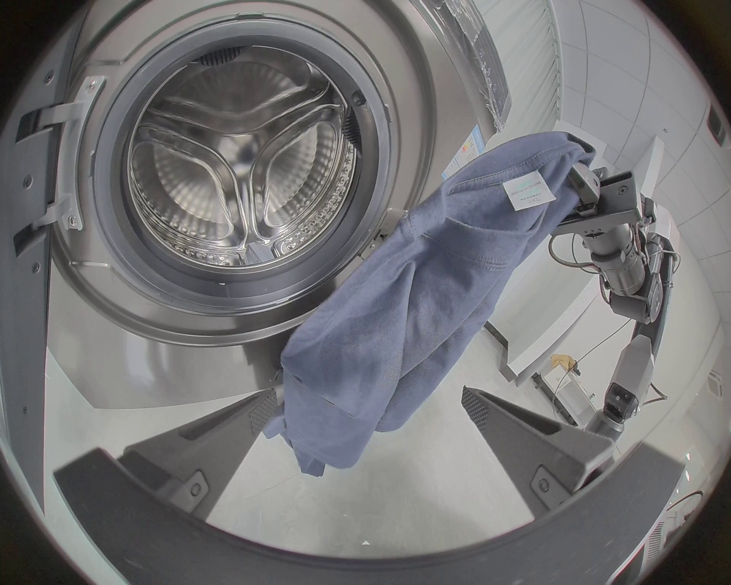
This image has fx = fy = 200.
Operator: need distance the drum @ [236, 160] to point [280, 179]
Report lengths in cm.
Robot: Around 11.4 cm.
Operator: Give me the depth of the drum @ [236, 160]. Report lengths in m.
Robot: Somewhere near 0.319 m.
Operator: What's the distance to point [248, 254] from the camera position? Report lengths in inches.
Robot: About 17.9 in from the camera.
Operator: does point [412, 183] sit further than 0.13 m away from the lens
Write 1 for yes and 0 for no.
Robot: 1
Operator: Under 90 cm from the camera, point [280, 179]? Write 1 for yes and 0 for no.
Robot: 1
